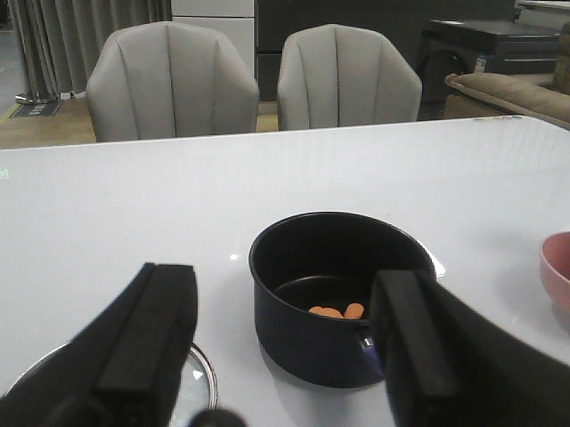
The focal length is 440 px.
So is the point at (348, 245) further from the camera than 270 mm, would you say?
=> Yes
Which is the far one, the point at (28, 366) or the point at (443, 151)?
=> Comparing the point at (443, 151) and the point at (28, 366), the more distant object is the point at (443, 151).
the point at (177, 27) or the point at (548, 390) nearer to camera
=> Of the point at (177, 27) and the point at (548, 390), the lower depth value goes to the point at (548, 390).
